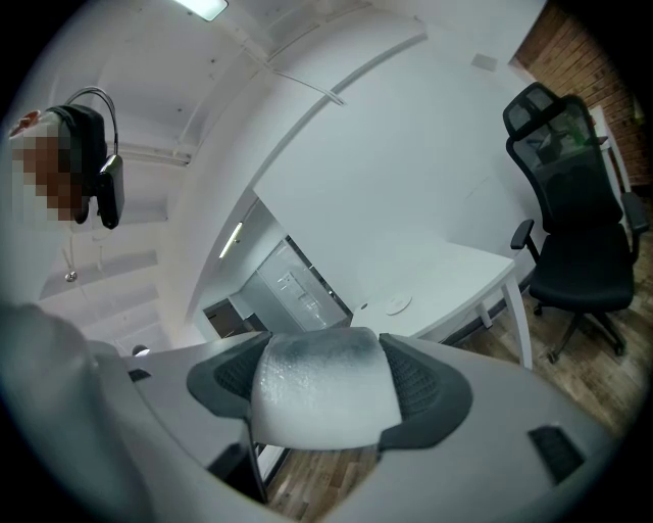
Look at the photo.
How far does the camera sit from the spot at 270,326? about 5.15 m
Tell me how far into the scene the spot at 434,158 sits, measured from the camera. about 0.80 m
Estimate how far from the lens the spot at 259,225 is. about 3.90 m
